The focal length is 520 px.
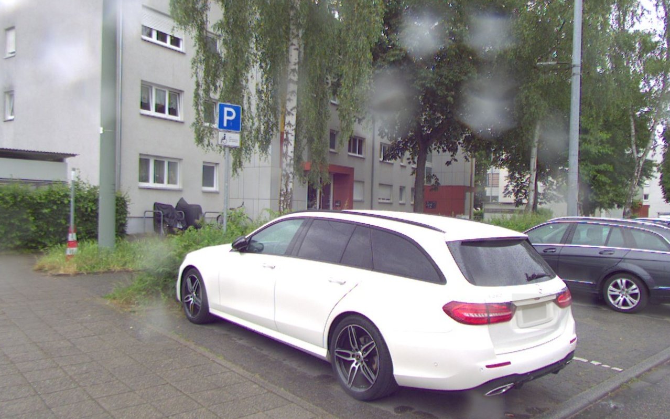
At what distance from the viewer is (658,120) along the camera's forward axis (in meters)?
29.3

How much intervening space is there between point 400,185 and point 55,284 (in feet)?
100

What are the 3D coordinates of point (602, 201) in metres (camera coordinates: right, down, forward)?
(24.80, -0.69, 48.90)

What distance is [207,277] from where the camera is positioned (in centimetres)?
612

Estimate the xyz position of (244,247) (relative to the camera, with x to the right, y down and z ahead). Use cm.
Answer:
(-100, 40, 570)

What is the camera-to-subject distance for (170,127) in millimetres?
20317

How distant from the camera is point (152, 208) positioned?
19.6 metres

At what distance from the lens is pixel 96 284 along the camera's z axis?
817 cm

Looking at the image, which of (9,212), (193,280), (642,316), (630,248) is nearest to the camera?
(193,280)

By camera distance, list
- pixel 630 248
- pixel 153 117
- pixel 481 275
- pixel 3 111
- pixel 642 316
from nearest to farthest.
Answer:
pixel 481 275
pixel 642 316
pixel 630 248
pixel 153 117
pixel 3 111

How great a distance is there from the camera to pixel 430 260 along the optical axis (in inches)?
156

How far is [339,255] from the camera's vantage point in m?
4.62

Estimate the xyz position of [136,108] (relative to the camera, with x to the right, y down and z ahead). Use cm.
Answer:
(-729, -353, 1901)

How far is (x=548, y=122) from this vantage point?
23.8 m

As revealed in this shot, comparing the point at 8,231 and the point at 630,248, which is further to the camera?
the point at 8,231

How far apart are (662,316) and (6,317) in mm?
9090

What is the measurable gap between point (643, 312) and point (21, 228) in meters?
12.9

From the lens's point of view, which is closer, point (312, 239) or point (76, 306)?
point (312, 239)

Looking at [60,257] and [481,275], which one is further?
[60,257]

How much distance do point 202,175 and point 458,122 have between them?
1143cm

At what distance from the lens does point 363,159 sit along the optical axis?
1291 inches

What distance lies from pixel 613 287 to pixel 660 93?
23.1 m

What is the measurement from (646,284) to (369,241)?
233 inches
